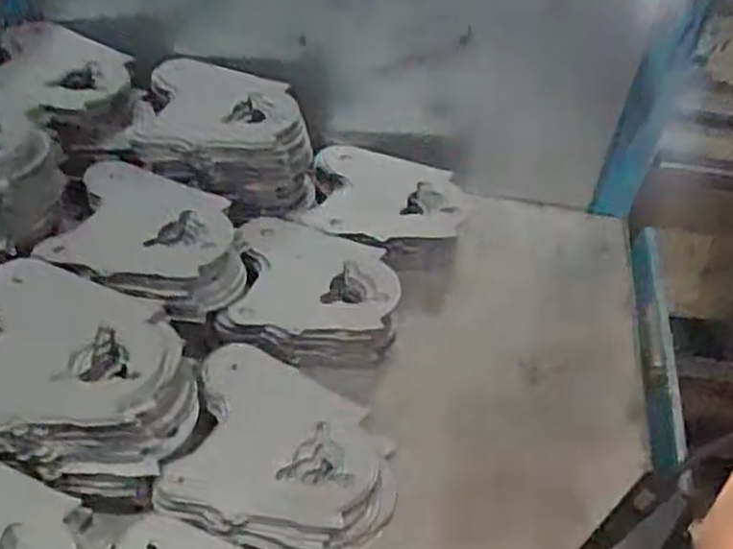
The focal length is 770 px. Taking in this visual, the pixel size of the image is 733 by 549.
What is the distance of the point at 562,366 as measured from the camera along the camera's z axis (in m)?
0.657

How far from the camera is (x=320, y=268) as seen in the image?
66.6 cm

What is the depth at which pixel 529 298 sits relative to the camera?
698 millimetres

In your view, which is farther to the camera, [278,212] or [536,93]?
[536,93]

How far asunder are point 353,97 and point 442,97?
0.092m

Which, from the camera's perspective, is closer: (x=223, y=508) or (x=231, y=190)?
(x=223, y=508)

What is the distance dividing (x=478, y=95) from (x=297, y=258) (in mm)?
282

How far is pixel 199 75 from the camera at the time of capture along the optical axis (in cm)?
76.8

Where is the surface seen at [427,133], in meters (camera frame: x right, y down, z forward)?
(0.067, -0.153, 0.832)

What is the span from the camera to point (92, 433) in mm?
491

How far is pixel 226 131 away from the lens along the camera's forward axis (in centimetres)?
68.2

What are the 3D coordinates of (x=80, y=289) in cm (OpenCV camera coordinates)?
(-21.0, 1.1, 56.2)

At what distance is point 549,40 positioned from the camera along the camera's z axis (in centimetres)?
75.4

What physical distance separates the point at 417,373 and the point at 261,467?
0.165 metres

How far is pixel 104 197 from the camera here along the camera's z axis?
2.157ft

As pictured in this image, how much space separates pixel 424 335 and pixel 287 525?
0.715 feet

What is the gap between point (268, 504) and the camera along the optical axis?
507 millimetres

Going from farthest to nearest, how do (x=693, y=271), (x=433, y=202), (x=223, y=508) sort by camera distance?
(x=693, y=271) > (x=433, y=202) > (x=223, y=508)

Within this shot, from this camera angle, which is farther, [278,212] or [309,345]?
[278,212]

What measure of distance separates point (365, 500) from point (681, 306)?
0.878m

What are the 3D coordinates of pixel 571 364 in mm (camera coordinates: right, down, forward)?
(176, 77, 661)

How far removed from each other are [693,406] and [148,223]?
948mm

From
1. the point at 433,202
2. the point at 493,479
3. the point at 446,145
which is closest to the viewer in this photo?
the point at 493,479
